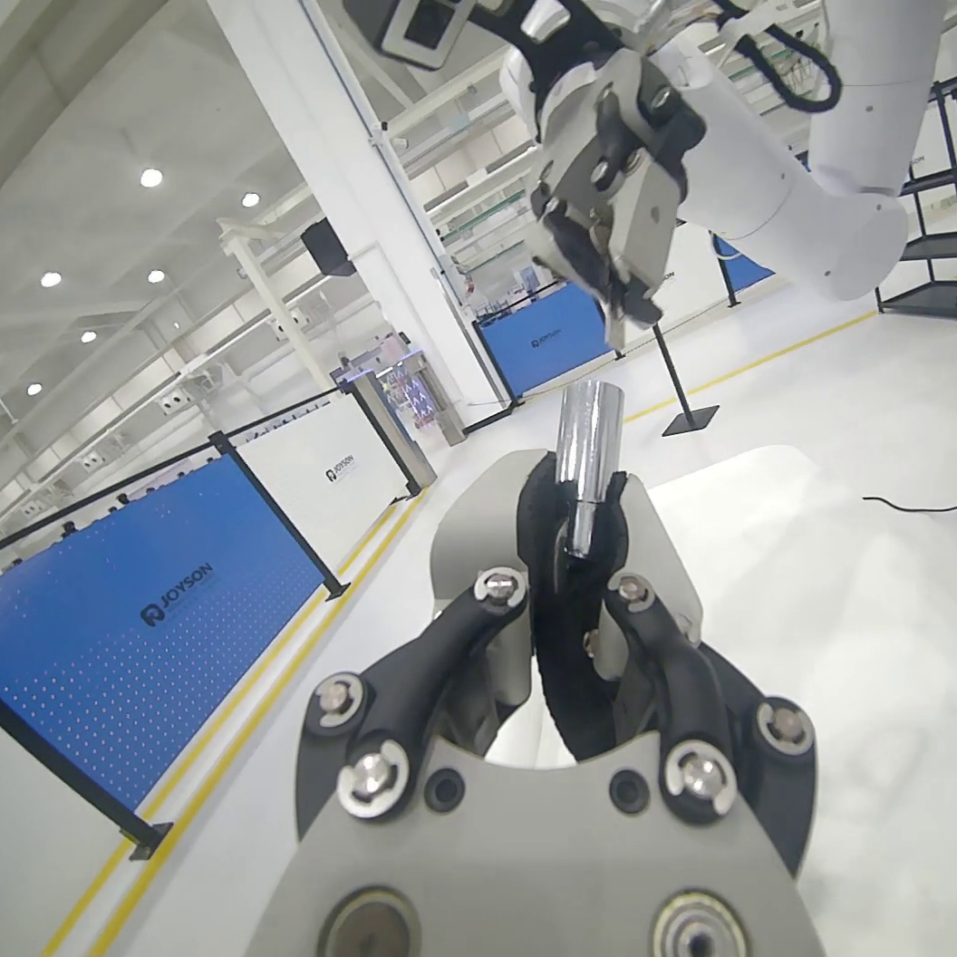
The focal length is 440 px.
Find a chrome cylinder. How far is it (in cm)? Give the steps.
Pixel: (590, 407)
Endpoints: (557, 465), (615, 471)
Apparent span = √((615 − 557)² + (471 − 465)²) = 58 px
Actual span ≈ 1.7 cm
Distance = focal length × actual span ÷ apparent span = 440 × 1.7 ÷ 58 = 12.9 cm
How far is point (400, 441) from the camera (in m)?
4.081
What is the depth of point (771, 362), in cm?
283.2
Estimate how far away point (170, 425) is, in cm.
492.0
